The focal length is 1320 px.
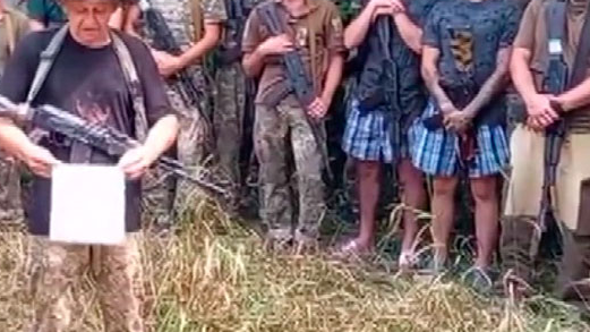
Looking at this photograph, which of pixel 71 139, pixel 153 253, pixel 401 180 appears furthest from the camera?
pixel 401 180

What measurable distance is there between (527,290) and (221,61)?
2.24 metres

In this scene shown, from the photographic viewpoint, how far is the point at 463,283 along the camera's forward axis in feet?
19.2

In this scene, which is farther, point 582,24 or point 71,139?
point 582,24

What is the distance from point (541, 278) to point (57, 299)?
3.05 meters

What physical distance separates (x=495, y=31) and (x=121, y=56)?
2326 millimetres

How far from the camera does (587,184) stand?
6.15m

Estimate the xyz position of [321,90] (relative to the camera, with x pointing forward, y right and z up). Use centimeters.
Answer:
(705, 14, 40)

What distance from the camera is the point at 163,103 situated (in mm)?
4712

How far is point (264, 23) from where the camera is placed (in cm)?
701

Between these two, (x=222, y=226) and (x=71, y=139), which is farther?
(x=222, y=226)

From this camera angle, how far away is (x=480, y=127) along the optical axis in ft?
21.3

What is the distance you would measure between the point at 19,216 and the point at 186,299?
225 cm

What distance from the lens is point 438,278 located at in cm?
577

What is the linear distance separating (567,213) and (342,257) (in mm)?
1062

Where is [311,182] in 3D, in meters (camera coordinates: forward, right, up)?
(7.09, 0.09, -0.09)

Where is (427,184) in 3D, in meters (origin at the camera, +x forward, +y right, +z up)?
(6.99, 0.69, -0.09)

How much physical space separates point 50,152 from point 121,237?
16.3 inches

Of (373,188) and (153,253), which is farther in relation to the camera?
(373,188)

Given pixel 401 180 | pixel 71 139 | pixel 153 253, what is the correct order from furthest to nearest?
1. pixel 401 180
2. pixel 153 253
3. pixel 71 139

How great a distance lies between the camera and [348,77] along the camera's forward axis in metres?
7.31

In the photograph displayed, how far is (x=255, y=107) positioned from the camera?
7.24m

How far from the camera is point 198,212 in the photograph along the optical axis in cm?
635
